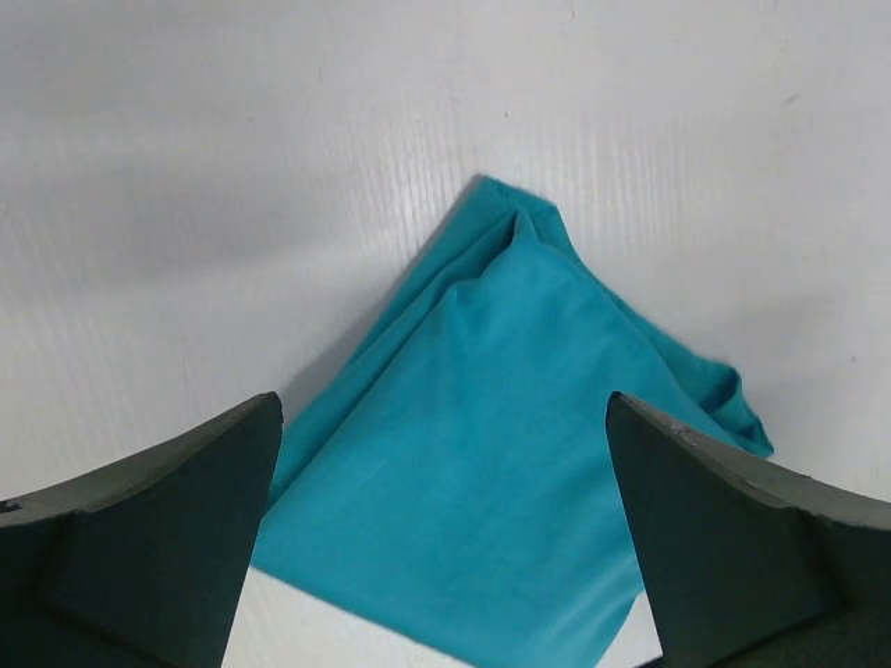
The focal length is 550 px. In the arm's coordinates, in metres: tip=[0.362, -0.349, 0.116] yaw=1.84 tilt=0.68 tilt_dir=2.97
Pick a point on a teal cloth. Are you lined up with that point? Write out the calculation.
Teal cloth: pixel (447, 507)
Going straight down, the gripper lands at: (371, 320)
Gap right in the image ≈ 0.031 m
Gap up in the image ≈ -0.094 m
Image right, in the arm's axes = (cos(yaw), sin(yaw)) = (cos(1.84), sin(1.84)) = (-0.266, 0.964)
Image up, in the arm's axes = (-sin(yaw), cos(yaw)) = (-0.964, -0.266)
Move = gap right * image right + gap up * image up = 0.031 * (-0.266, 0.964) + (-0.094) * (-0.964, -0.266) = (0.082, 0.055) m
Target = tip + move = (0.362, -0.349) + (0.082, 0.055) = (0.444, -0.294) m
Length of the move = sqrt(0.082^2 + 0.055^2) = 0.099 m
Lined up (within 0.02 m)? 0.099 >= 0.02, so no
